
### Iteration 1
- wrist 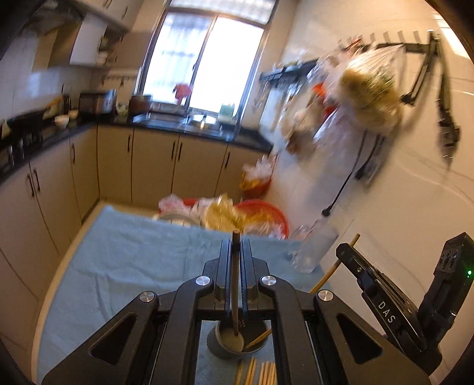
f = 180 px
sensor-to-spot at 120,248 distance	36.3 centimetres

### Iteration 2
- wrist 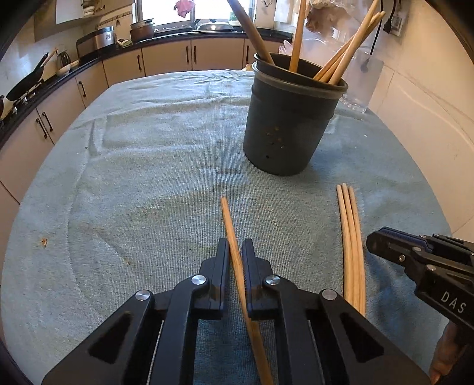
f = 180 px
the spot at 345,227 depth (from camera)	13.9 centimetres
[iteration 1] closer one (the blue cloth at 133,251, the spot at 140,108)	The blue cloth at 133,251

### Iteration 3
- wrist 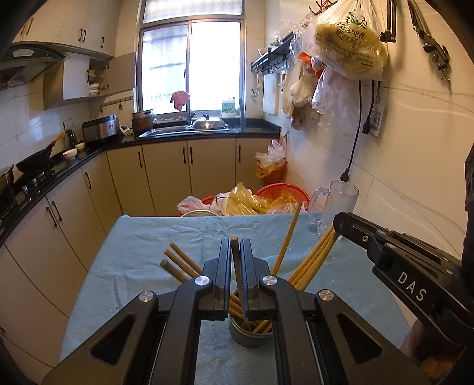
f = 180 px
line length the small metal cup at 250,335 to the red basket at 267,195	79.4 centimetres
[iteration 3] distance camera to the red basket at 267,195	93.2 centimetres
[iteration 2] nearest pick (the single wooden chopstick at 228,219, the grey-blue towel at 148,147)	The single wooden chopstick
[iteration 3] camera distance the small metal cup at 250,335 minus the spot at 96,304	-6.5 centimetres
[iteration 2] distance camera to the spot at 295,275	11.7 centimetres
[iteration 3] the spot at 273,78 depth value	121.3 centimetres
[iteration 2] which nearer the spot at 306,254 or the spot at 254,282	The spot at 254,282
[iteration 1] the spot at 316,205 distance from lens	76.4 centimetres
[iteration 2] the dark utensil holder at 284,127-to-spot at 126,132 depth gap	7.3 centimetres
